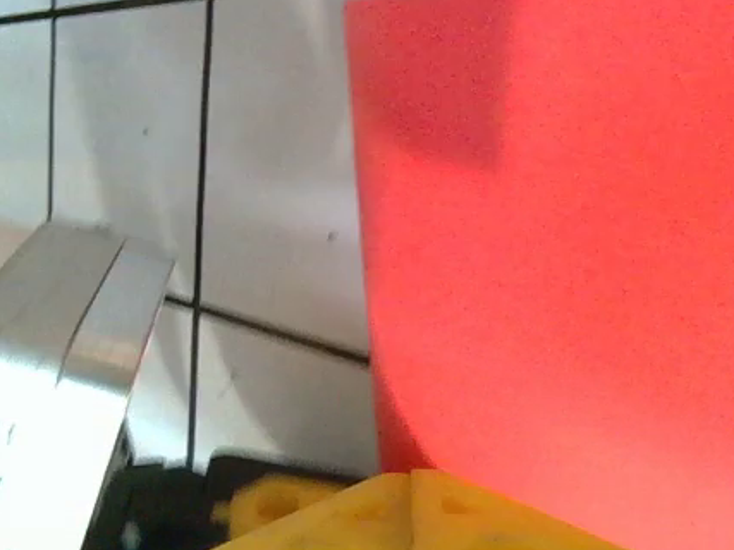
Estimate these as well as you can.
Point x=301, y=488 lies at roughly 6.2 in from the camera.
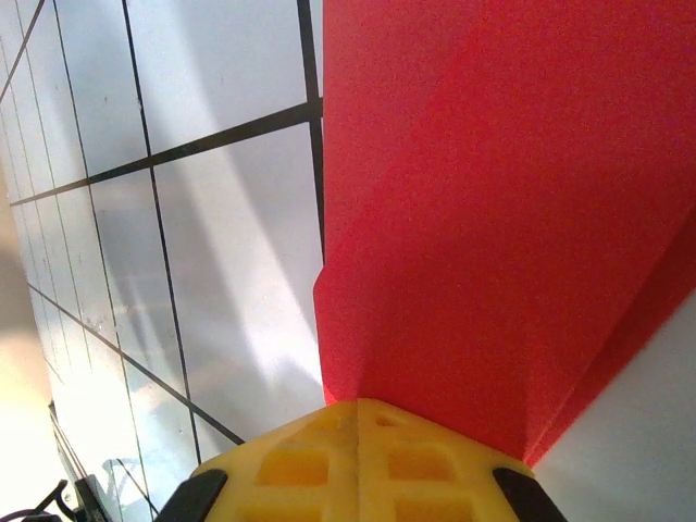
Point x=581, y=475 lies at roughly 2.4 in from the camera.
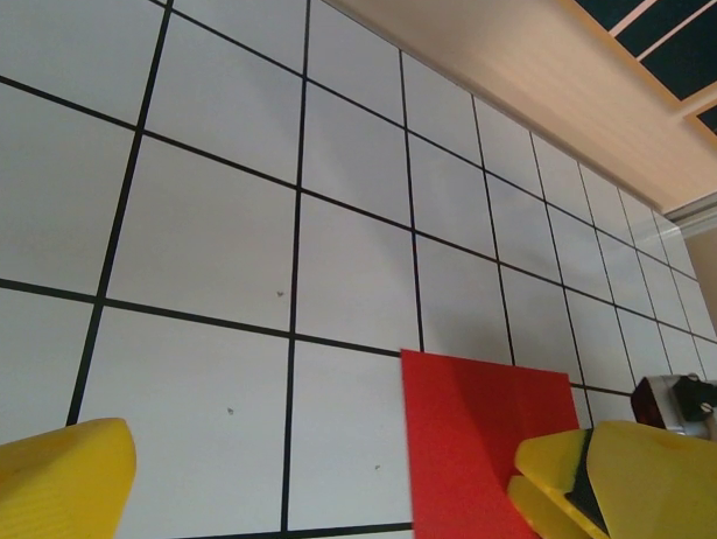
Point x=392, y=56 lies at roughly 16.7 in from the camera.
